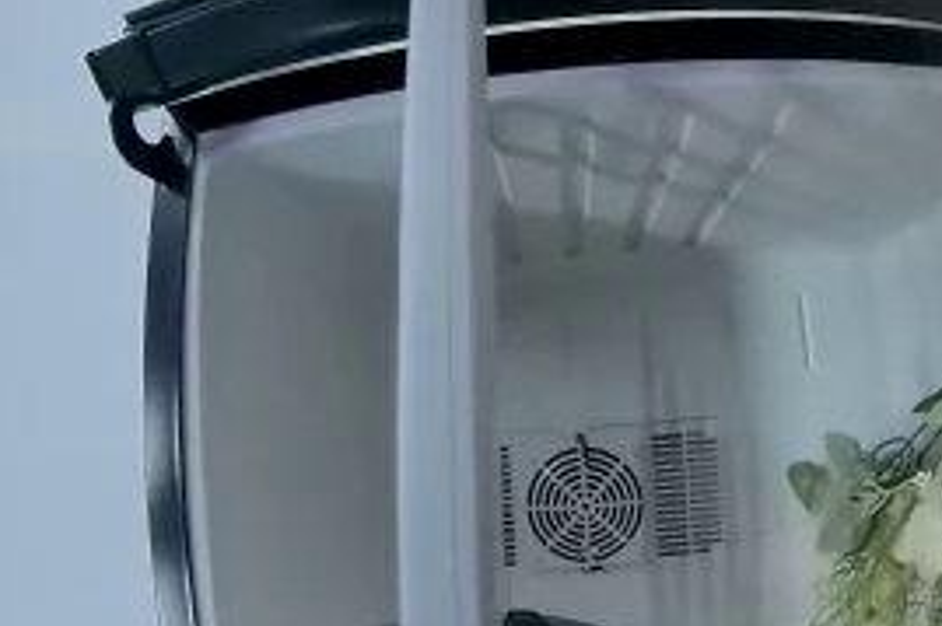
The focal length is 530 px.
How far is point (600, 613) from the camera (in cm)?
35.5
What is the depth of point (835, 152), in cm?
21.1
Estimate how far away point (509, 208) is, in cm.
27.4
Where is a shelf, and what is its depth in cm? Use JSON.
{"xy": [449, 365], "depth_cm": 8.5}
